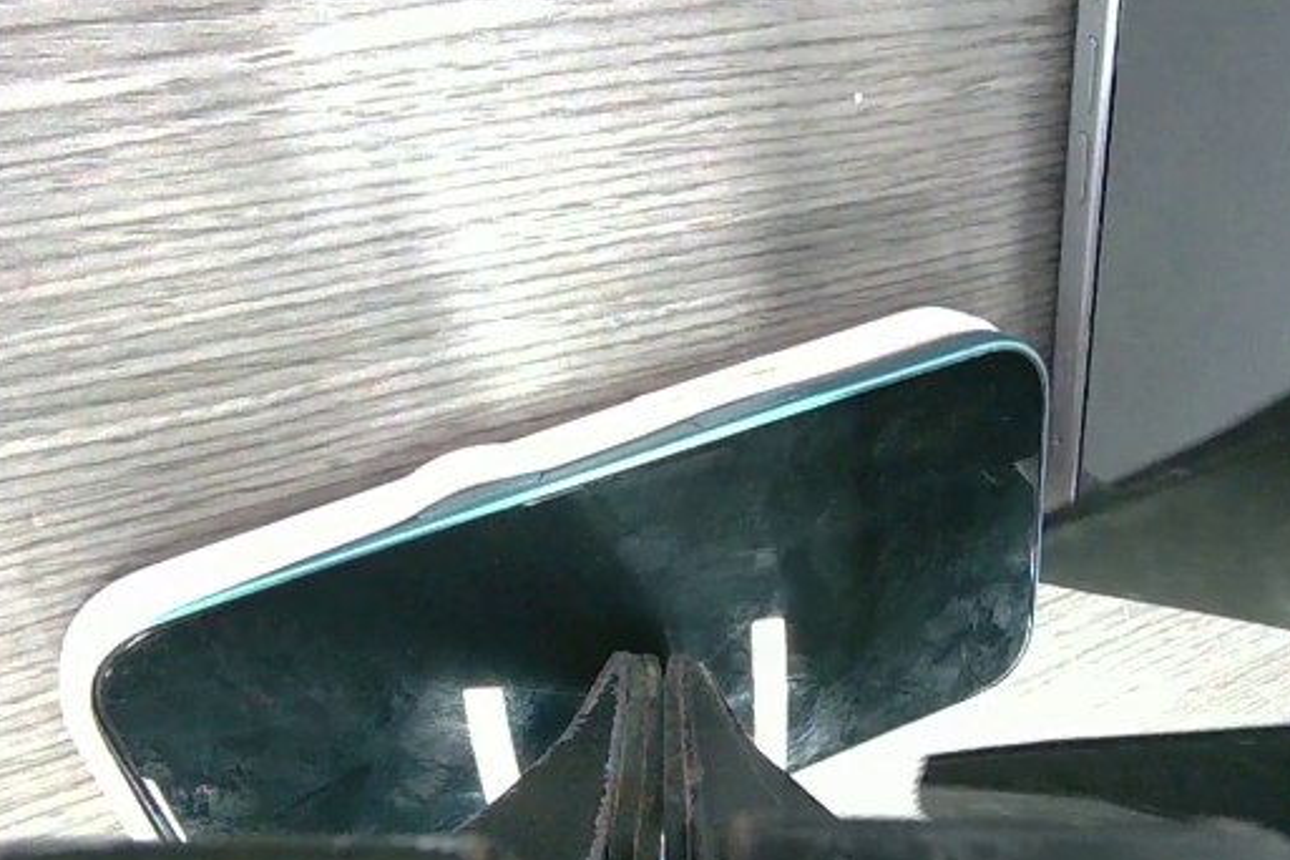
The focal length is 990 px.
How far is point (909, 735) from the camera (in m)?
0.21
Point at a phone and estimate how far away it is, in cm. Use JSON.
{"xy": [808, 516], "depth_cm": 15.3}
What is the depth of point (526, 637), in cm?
14.3
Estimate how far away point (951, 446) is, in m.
0.16
